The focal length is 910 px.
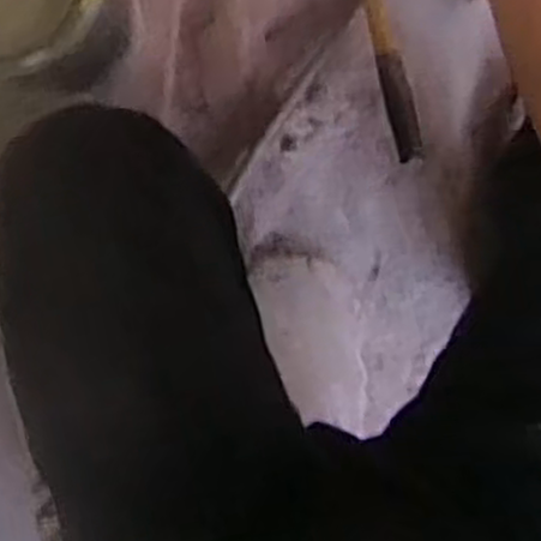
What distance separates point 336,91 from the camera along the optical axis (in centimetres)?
84.7

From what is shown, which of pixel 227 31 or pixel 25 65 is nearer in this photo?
pixel 25 65

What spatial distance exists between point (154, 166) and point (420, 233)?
11.88 inches

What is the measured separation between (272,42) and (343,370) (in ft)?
1.042

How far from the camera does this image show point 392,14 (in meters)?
0.828

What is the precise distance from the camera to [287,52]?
0.854m

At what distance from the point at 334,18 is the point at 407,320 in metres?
0.294

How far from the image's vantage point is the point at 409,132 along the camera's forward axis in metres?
0.794

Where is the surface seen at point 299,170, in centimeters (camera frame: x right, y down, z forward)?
(2.7, -9.4, 85.5)

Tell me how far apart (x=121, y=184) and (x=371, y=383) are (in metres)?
0.337

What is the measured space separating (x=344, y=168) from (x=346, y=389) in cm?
20.8

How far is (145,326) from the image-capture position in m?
0.666

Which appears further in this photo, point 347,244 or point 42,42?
point 347,244

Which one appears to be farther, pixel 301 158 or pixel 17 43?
pixel 301 158

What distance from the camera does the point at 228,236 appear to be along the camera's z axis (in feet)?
2.250

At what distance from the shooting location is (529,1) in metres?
0.334

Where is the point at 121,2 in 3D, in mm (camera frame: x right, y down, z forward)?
(-134, -240, 798)

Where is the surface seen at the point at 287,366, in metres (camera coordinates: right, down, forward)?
(0.015, 0.089, 0.863)

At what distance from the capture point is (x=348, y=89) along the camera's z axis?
847 mm

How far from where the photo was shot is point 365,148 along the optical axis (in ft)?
2.811

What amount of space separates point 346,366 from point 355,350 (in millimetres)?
17
